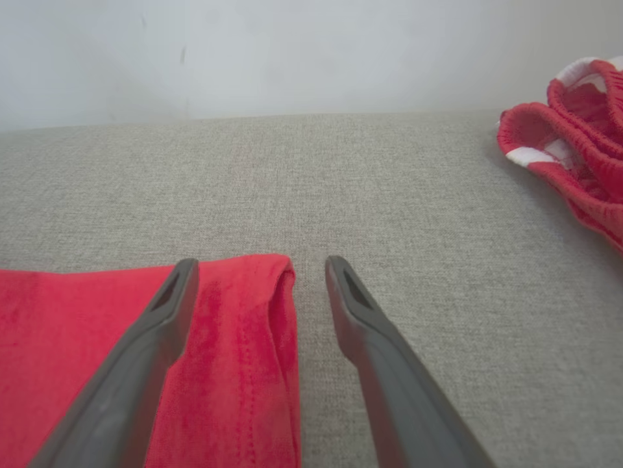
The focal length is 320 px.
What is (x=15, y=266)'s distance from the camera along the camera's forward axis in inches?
5.37

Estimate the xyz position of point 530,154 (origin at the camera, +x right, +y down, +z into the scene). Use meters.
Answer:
(0.115, -0.042, 0.185)

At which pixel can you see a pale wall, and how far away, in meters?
(247, 52), 0.356 meters

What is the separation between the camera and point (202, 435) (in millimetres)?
96

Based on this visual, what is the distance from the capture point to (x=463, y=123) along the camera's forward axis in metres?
0.246

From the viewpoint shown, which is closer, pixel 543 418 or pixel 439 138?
pixel 543 418

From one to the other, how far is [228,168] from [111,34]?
10.86 inches

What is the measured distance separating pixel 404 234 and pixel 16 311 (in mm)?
179

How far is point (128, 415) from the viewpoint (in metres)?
0.054

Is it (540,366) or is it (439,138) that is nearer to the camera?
(540,366)

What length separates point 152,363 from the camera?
0.066 meters

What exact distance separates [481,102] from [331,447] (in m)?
0.423

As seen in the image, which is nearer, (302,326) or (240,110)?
(302,326)

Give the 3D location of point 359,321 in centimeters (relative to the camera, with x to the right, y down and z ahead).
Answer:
(1.2, 2.2, 8.1)

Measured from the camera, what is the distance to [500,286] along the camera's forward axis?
0.141 meters

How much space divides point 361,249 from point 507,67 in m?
0.348

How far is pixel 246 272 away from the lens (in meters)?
0.136

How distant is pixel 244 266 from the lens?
13.8cm
